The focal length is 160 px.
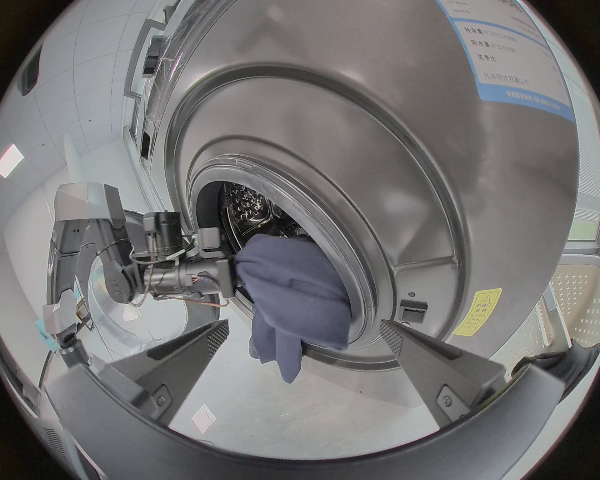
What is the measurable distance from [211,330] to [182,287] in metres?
0.154

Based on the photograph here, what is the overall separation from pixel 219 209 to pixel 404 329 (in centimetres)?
31.7

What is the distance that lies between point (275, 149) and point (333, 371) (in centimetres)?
40.8

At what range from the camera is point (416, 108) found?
0.147ft

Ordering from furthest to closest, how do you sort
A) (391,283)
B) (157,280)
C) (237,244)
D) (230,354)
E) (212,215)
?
(230,354) > (237,244) > (212,215) > (157,280) > (391,283)

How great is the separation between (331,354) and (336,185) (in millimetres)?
298

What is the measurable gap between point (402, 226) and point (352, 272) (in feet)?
0.169

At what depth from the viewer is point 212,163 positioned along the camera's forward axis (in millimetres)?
141

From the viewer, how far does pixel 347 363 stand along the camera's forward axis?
9.27 inches

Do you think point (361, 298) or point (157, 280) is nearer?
point (361, 298)

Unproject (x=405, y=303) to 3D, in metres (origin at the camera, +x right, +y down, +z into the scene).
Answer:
(0.083, 0.050, 0.109)

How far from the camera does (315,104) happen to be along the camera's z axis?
0.068m

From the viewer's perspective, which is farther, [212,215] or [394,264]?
[212,215]

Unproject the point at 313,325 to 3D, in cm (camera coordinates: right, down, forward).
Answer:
(1.4, 8.8, 15.4)

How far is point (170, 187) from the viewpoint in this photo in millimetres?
239

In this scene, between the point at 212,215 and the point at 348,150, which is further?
the point at 212,215

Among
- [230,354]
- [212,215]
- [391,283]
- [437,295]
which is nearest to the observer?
[437,295]

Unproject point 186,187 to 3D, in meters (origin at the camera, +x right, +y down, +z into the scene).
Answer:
(-0.176, -0.082, 0.214)

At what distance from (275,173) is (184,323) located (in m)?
0.456

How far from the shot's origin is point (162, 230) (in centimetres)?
16.2

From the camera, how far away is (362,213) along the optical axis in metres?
0.095

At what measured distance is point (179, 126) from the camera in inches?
5.38

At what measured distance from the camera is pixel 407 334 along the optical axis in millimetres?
70
